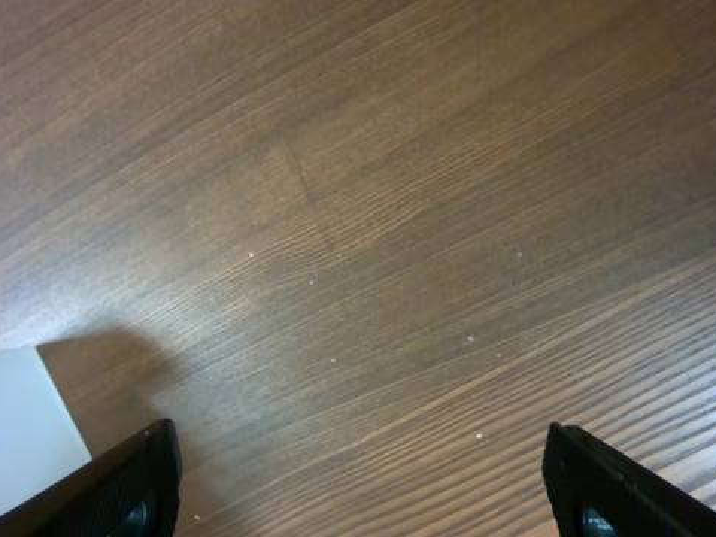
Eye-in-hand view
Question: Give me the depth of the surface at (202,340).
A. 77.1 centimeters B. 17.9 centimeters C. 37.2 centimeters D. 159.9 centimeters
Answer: C

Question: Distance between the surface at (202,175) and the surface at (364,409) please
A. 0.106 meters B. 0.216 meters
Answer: B

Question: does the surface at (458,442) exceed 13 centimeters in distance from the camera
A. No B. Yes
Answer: B

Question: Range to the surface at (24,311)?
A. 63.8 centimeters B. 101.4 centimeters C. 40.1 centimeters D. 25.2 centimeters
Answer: C

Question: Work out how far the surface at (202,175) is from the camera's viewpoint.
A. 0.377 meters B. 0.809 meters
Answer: A

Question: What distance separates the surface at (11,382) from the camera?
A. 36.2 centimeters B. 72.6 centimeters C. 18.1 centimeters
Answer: A

